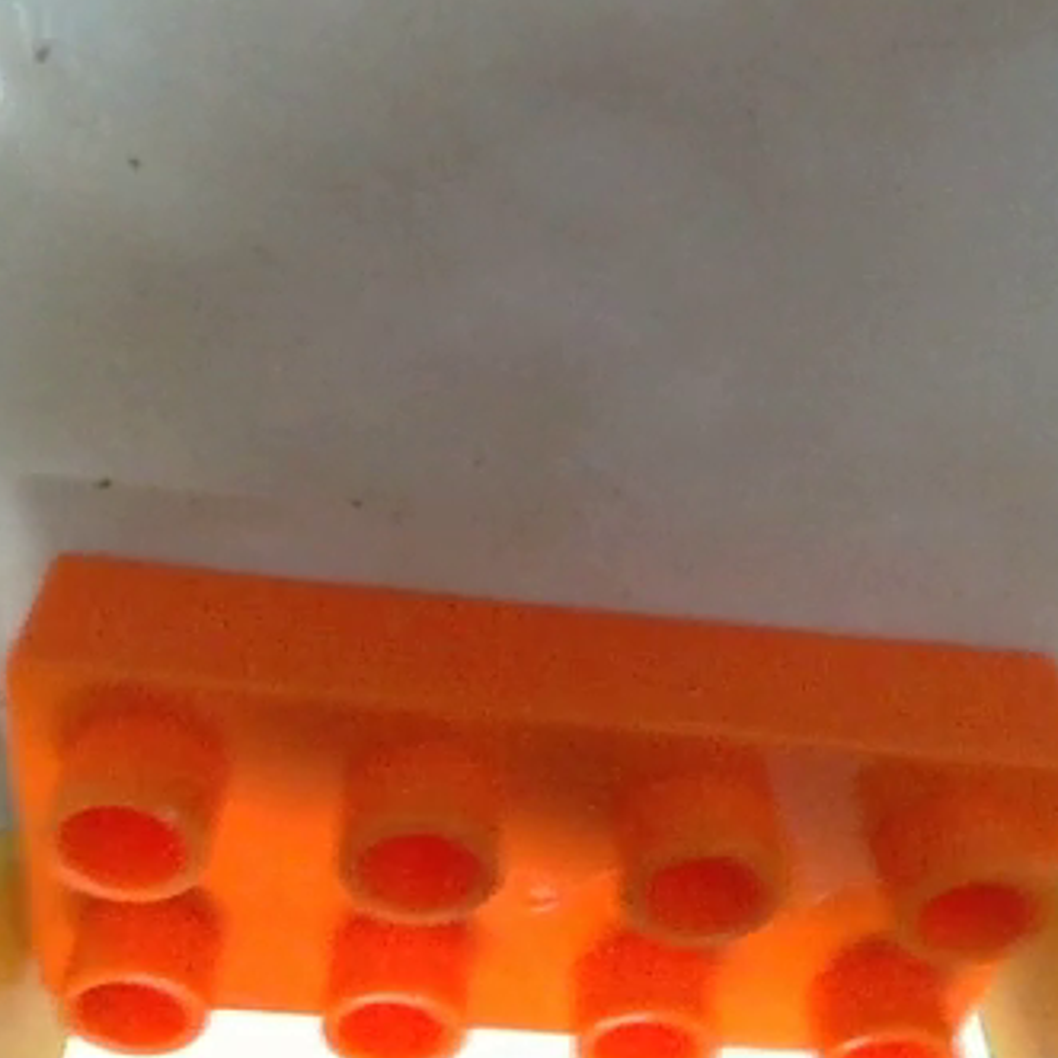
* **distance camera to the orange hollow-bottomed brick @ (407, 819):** 6.9 cm
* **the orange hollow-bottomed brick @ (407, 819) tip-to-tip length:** 6.2 cm
